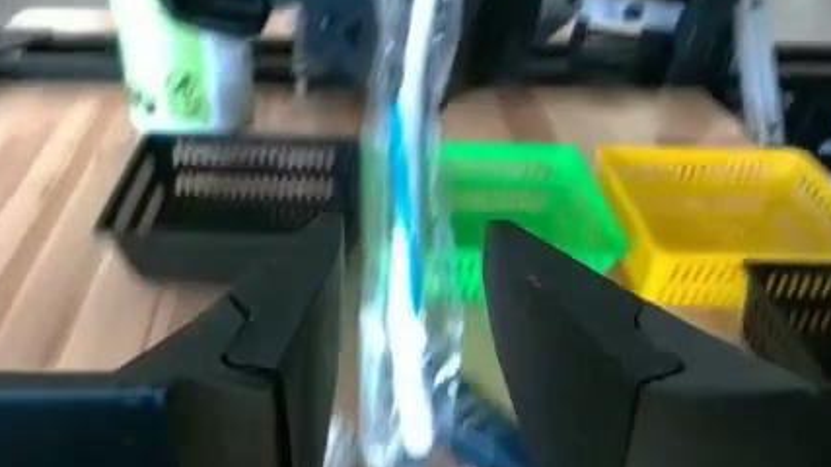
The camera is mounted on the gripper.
Seen from the wrist camera, is moving the green basket @ (524, 183) toward the black basket @ (218, 197) a move to the right or to the left? Answer in JSON.
=> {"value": "left"}
Does 0.16 m of forward motion overshoot the black basket @ (218, 197), in terms of where the gripper's fingertips end up? Answer in JSON.
=> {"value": false}
